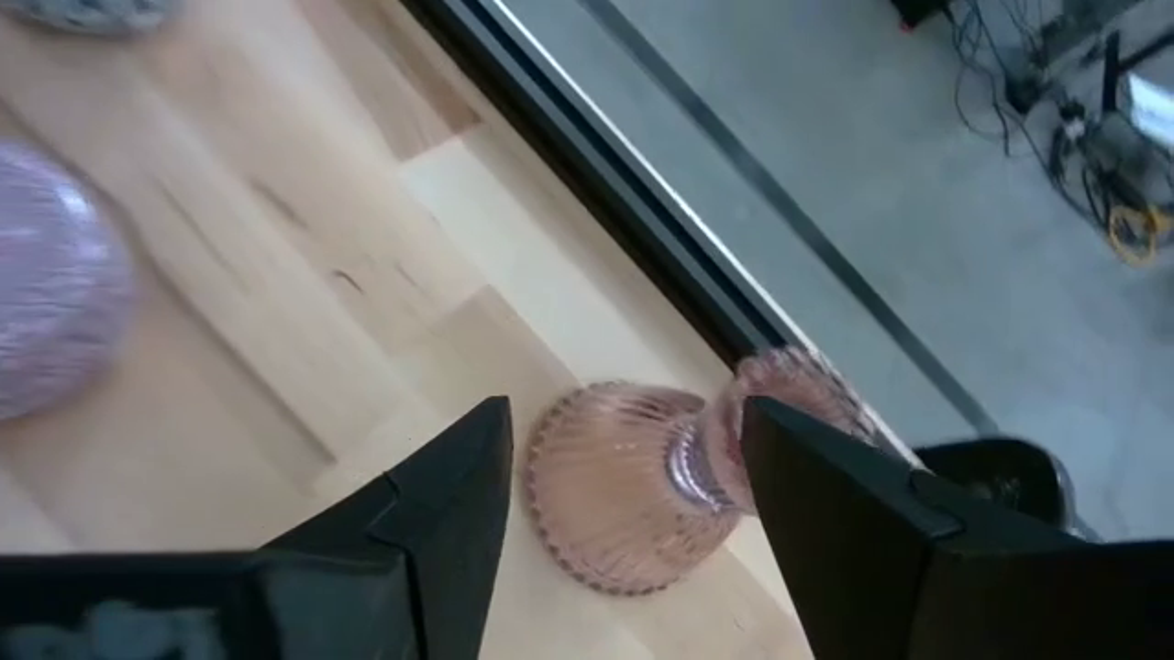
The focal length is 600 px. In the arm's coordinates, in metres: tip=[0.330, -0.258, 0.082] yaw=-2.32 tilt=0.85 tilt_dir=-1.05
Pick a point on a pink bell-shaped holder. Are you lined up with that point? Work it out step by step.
Pink bell-shaped holder: pixel (624, 494)
Spot straight below the gripper: (527, 498)
Offset right in the image: about 0.023 m
Offset up in the image: about -0.001 m
Image right, in the arm's axes = (cos(yaw), sin(yaw)) = (cos(-2.32), sin(-2.32)) = (-0.681, -0.732)
Image up, in the arm's axes = (-sin(yaw), cos(yaw)) = (0.732, -0.681)
Move = offset right * image right + offset up * image up = 0.023 * (-0.681, -0.732) + (-0.001) * (0.732, -0.681) = (-0.016, -0.016) m
Target = tip + move = (0.330, -0.258) + (-0.016, -0.016) = (0.314, -0.274) m
Length of the move = sqrt((-0.016)^2 + (-0.016)^2) = 0.023 m
Lined up (within 0.02 m)? 0.023 >= 0.02, so no
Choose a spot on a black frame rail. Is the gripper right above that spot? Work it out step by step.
Black frame rail: pixel (606, 175)
Spot straight below the gripper: (527, 498)
Offset right in the image: about 0.020 m
Offset up in the image: about 0.114 m
Image right, in the arm's axes = (cos(yaw), sin(yaw)) = (cos(-2.32), sin(-2.32)) = (-0.681, -0.732)
Image up, in the arm's axes = (-sin(yaw), cos(yaw)) = (0.732, -0.681)
Move = offset right * image right + offset up * image up = 0.020 * (-0.681, -0.732) + 0.114 * (0.732, -0.681) = (0.070, -0.092) m
Target = tip + move = (0.330, -0.258) + (0.070, -0.092) = (0.400, -0.350) m
Length of the move = sqrt(0.070^2 + (-0.092)^2) = 0.116 m
Lined up (within 0.02 m)? 0.116 >= 0.02, so no
